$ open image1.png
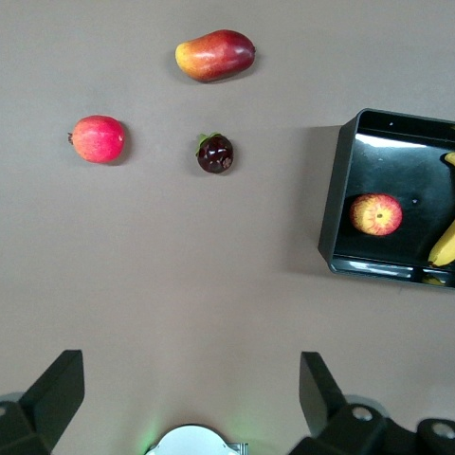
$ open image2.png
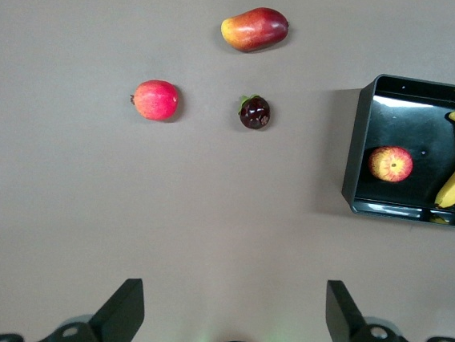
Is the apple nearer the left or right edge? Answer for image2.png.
right
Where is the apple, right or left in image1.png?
right
